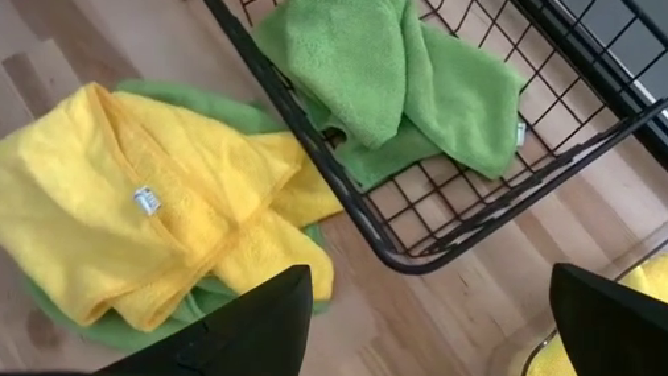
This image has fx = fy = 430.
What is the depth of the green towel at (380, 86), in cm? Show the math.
Real span ≈ 22.6 cm
Edge pixels: (275, 11), (502, 174)
Span in the image = √((502 − 275)² + (174 − 11)²) = 279 px
Depth = focal length × real span / span in the image = 430 × 22.6 / 279 = 34.8 cm
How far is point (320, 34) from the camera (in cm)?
32.4
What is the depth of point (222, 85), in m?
0.37
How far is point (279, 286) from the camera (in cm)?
9.1
